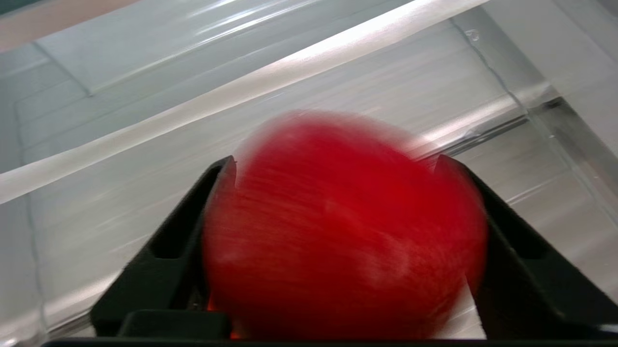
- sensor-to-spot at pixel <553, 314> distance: 0.06 meters
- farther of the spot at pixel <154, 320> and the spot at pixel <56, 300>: the spot at pixel <56, 300>
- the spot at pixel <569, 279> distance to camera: 0.07 meters
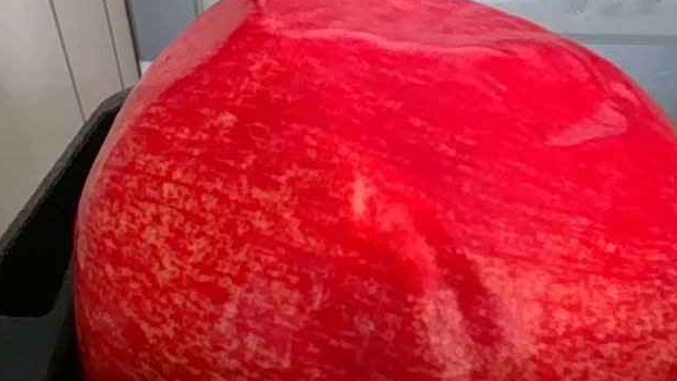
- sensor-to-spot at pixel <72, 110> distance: 0.75 meters
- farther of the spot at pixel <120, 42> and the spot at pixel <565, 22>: the spot at pixel <120, 42>
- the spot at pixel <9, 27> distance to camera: 0.67 meters
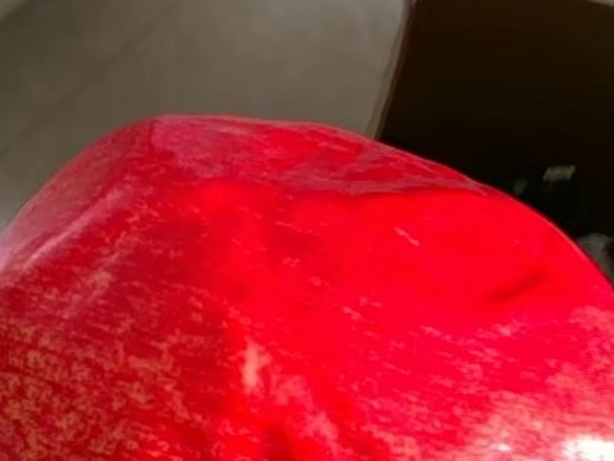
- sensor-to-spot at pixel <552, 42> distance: 1.22 meters
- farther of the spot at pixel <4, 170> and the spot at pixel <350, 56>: the spot at pixel <350, 56>
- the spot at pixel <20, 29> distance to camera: 1.55 meters
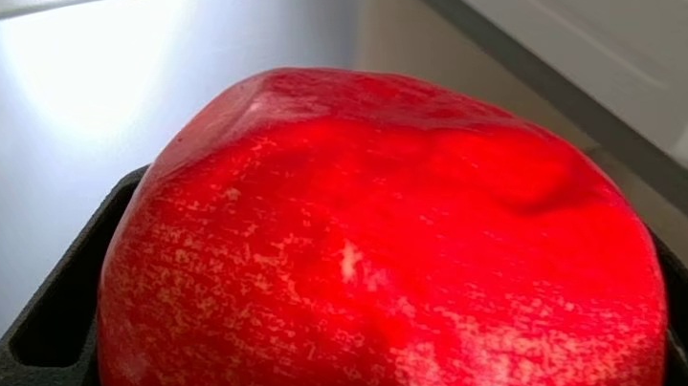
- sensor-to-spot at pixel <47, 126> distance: 0.72 meters
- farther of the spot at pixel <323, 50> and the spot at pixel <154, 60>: the spot at pixel <323, 50>
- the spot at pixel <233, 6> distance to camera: 0.75 meters
